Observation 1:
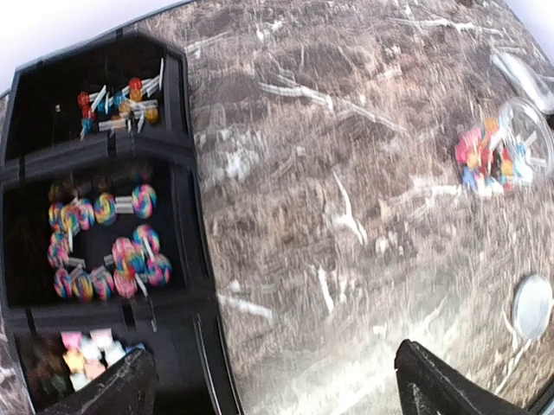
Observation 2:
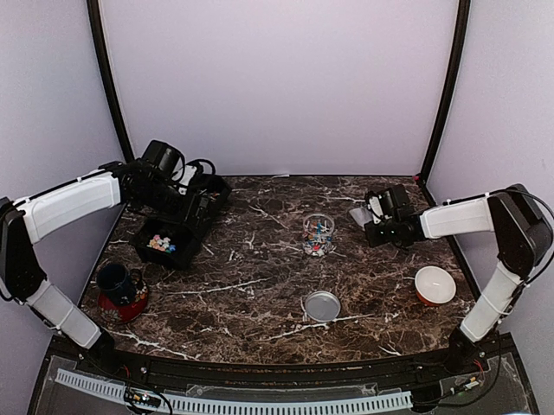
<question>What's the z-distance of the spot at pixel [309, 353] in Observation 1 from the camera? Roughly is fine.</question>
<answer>25 cm.</answer>
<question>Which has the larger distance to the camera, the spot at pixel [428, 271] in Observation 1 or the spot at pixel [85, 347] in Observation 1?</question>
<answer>The spot at pixel [428, 271] in Observation 1.</answer>
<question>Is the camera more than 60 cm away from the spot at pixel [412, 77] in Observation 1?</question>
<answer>No.</answer>
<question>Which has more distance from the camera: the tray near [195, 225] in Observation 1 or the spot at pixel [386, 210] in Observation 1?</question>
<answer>The spot at pixel [386, 210] in Observation 1.</answer>
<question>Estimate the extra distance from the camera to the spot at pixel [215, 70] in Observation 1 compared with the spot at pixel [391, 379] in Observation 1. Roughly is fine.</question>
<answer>5 cm.</answer>
